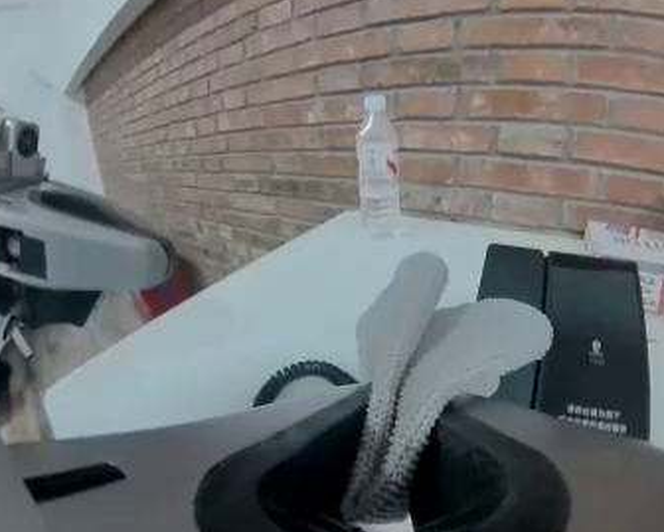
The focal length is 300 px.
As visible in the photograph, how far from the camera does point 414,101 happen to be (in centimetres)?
47.4

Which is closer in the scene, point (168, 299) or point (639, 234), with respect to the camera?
point (639, 234)

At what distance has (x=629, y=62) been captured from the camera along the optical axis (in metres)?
0.235

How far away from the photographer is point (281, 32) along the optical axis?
0.575 meters

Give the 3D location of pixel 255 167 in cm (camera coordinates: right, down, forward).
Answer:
(-21.9, -27.2, 81.3)

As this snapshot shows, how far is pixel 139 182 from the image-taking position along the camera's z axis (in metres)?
1.452

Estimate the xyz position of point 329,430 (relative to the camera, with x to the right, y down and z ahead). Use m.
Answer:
(-0.002, 0.045, 0.078)

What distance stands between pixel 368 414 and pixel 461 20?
553 mm

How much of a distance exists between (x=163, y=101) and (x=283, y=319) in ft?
3.682

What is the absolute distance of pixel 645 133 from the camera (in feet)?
0.865

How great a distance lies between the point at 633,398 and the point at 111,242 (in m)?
0.294

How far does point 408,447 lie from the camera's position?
76mm

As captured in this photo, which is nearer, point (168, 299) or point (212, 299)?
point (212, 299)

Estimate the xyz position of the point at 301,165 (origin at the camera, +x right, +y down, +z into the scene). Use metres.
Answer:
(-0.079, -0.244, 0.706)

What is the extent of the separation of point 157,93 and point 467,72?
1.163m

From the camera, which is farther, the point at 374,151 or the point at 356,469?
the point at 374,151

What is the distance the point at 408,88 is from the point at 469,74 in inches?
4.54

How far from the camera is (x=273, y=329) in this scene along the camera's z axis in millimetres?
329

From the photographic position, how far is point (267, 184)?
2.663 feet

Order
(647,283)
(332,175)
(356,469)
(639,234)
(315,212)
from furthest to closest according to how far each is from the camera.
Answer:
(315,212)
(332,175)
(639,234)
(647,283)
(356,469)

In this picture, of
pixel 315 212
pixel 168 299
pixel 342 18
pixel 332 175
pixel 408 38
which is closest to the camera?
pixel 408 38

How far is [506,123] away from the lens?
0.394 meters

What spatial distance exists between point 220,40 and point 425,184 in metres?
0.712
